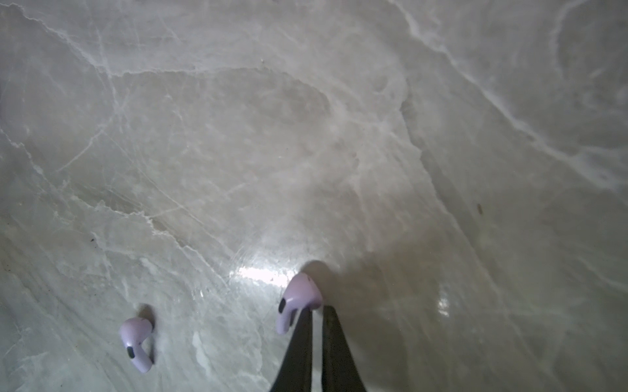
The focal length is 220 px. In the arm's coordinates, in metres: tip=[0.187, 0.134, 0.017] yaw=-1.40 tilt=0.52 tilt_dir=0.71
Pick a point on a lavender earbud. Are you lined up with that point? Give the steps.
Lavender earbud: pixel (136, 330)
Spot straight below the gripper: (319, 308)
Offset right in the image: about -0.105 m
Offset up in the image: about -0.022 m
Image right, in the arm's axes = (cos(yaw), sin(yaw)) = (cos(-1.40), sin(-1.40)) = (0.170, -0.985)
Image up, in the arm's axes = (-sin(yaw), cos(yaw)) = (0.985, 0.170)
Move = offset right * image right + offset up * image up = -0.105 * (0.170, -0.985) + (-0.022) * (0.985, 0.170) = (-0.040, 0.100) m
New position = tip + move = (0.187, 0.134) + (-0.040, 0.100) = (0.147, 0.234) m
Length of the move = sqrt((-0.040)^2 + 0.100^2) = 0.108 m
Lined up (within 0.02 m)? 0.108 >= 0.02, so no
